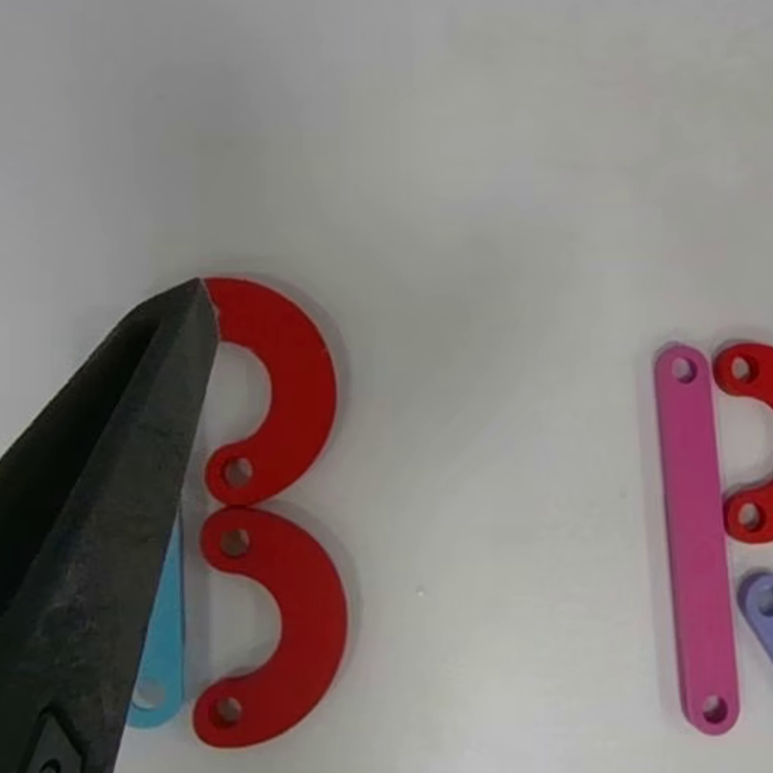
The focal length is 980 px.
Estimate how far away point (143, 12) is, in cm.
32.4
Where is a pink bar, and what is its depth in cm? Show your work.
Position in the image: (684, 386)
Endpoints: (678, 343), (713, 732)
Size in pixels = sqrt((713 - 678)^2 + (732 - 343)^2) = 391 px
Actual size ≈ 13.2 cm
Depth = focal length * actual size / size in pixels = 980 * 13.2 / 391 = 33.1 cm
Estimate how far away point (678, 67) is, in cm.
35.4
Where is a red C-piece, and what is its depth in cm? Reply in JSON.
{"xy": [764, 374], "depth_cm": 34.2}
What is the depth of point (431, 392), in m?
0.32
